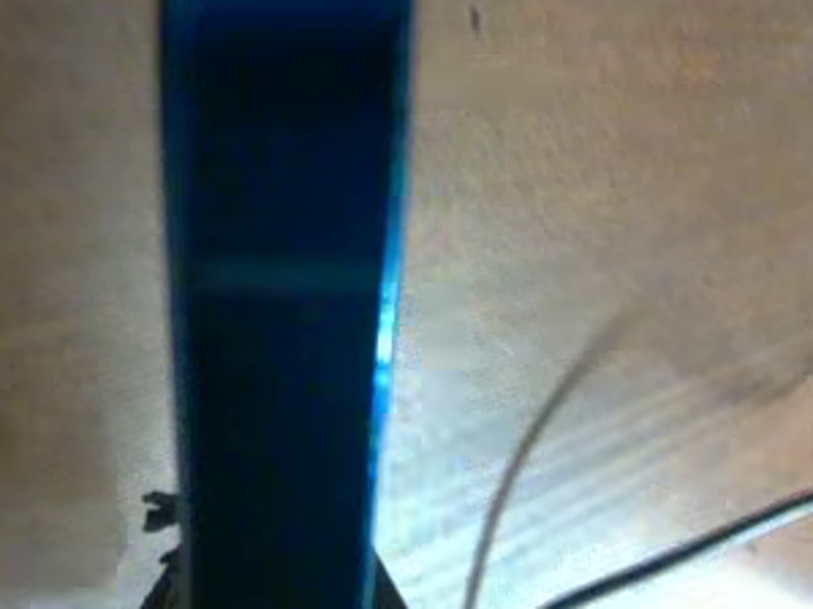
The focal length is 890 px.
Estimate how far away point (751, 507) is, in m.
0.385
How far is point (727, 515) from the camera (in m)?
0.368
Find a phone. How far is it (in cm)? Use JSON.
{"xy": [286, 224], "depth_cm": 4.9}
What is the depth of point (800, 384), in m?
0.389
